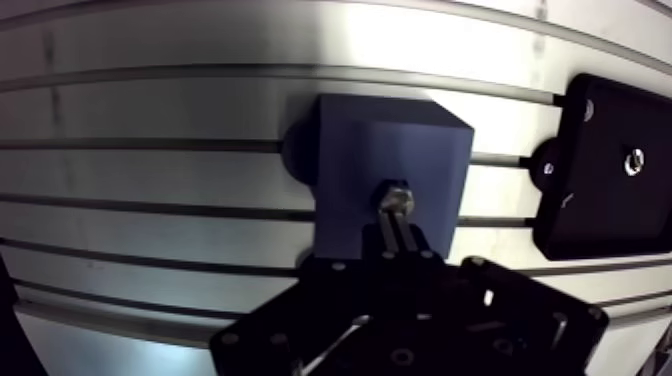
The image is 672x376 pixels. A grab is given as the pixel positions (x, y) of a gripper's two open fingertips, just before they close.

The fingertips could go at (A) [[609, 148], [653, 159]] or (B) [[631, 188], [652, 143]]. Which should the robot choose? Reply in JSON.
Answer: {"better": "A", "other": "slips"}

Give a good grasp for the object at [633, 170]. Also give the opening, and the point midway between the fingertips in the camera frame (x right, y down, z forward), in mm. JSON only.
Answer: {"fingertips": [[620, 182], [640, 135]], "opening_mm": 46, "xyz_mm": [264, -28, 248]}

